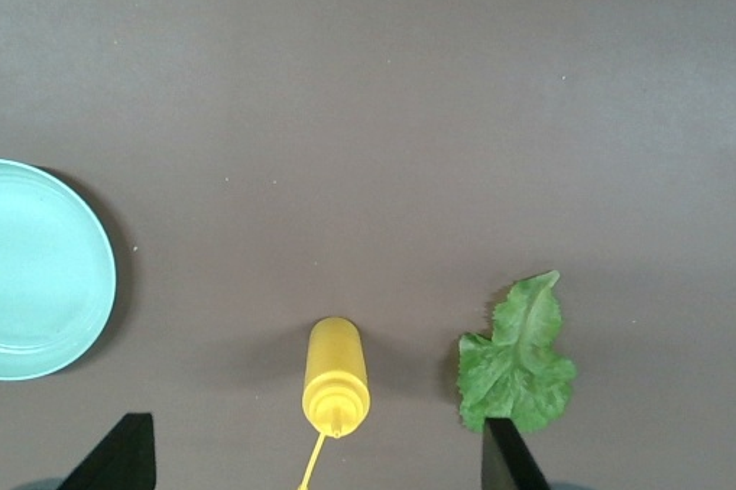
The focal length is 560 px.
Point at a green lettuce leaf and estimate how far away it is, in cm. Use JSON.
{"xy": [516, 379], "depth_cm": 53.5}
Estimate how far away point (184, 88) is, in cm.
49.1
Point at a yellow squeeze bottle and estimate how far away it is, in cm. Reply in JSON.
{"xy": [336, 393], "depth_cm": 38.6}
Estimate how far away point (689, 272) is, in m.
0.540
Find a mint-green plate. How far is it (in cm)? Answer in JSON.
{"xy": [5, 271], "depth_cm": 50.3}
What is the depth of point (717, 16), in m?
0.504
